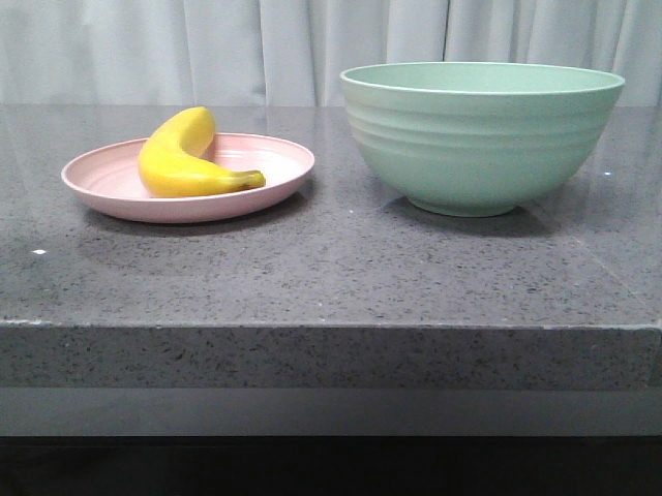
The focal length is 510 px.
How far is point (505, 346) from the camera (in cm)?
25.4
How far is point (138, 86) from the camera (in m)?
0.835
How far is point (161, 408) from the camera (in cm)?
29.5
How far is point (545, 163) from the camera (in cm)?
31.8
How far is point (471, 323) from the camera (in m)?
0.251
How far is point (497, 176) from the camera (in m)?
0.319
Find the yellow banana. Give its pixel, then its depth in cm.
(171, 163), 35.8 cm
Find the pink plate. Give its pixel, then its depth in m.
(109, 181), 0.441 m
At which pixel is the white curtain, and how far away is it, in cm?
(55, 54), 80.6 cm
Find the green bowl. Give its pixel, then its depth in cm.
(450, 138), 30.8 cm
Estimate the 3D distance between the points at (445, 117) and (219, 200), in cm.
15.3
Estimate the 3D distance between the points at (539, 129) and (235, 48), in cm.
61.9
